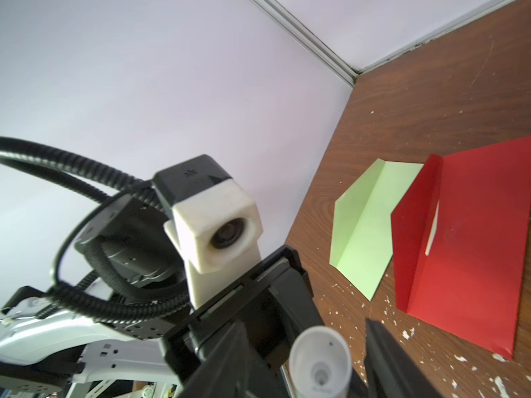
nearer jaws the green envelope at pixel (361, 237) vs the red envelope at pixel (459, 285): The red envelope.
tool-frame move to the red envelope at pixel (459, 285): 19.9 cm to the right, then 12.1 cm down, then 15.0 cm forward.
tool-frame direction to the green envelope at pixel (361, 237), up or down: Down.
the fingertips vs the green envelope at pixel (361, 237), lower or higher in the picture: Lower.
